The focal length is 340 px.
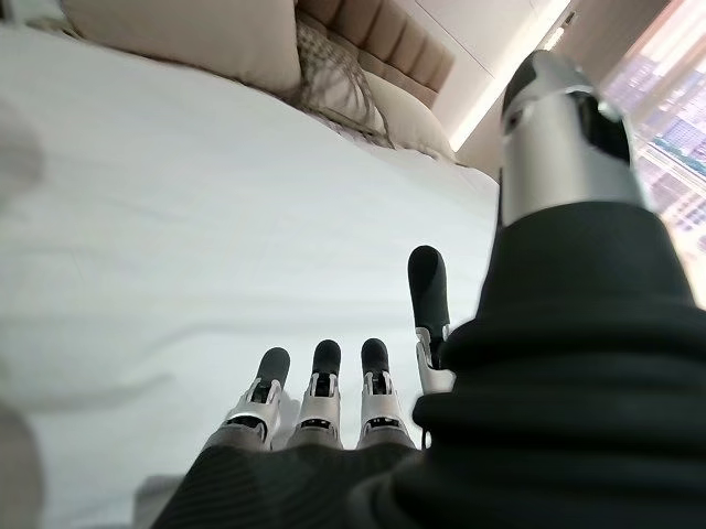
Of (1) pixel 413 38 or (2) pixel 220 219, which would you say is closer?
(2) pixel 220 219

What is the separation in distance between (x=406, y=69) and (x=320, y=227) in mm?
1601

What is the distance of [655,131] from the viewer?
2.196 m

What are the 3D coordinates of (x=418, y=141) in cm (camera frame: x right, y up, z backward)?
(31.4, 55.9, -146.4)

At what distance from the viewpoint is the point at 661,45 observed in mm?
2031

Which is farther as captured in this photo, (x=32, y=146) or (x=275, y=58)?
(x=275, y=58)

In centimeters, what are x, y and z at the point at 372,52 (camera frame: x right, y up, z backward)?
(11.3, 95.1, -147.3)

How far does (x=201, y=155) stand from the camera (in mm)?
391

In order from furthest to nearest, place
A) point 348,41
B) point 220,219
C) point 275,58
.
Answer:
point 348,41 > point 275,58 > point 220,219

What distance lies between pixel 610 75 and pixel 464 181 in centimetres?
201.4

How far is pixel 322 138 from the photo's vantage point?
0.573 meters

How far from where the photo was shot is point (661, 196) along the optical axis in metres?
2.303

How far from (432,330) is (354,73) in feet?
4.162

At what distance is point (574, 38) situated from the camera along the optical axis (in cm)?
215.8

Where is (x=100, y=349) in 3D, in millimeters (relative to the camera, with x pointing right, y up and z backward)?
(-159, -52, -220)

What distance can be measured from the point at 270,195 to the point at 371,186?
193 millimetres

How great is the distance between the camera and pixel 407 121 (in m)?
1.396

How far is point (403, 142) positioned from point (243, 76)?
0.704m

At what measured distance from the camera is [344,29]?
1325mm

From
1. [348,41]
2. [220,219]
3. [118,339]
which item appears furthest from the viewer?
[348,41]

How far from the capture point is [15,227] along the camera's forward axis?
0.242 meters

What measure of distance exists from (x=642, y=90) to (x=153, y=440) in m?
3.075

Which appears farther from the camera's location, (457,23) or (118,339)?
(457,23)
